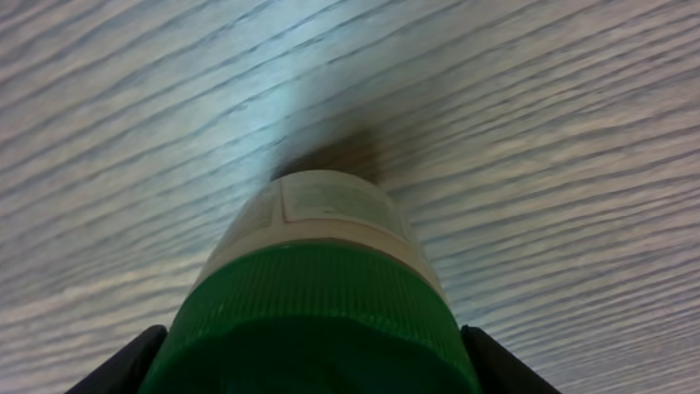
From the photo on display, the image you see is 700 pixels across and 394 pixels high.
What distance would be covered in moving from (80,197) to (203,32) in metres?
0.091

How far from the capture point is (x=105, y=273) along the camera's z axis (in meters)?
0.182

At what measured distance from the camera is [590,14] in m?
0.164

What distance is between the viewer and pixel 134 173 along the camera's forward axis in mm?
172

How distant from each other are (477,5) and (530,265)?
11.4 centimetres

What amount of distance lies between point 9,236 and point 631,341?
0.970 ft

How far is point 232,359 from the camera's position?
0.063 metres

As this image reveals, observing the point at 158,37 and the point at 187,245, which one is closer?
the point at 158,37

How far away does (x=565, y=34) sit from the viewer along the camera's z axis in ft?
0.543

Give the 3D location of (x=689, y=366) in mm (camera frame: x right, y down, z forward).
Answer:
(164, 82, 207)

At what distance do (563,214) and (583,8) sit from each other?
3.28 inches

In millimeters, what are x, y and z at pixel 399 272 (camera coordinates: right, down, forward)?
(10, 15, 83)

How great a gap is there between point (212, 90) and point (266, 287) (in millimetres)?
120

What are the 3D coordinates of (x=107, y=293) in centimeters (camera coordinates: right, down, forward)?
(-11.4, 4.6, 18.5)

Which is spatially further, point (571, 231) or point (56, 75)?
point (571, 231)

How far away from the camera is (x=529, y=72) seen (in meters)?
0.169

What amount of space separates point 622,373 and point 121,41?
274 mm

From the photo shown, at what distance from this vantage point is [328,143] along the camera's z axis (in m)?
0.172

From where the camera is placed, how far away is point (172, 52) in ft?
0.526

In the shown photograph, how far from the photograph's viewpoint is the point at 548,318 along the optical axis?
0.197m
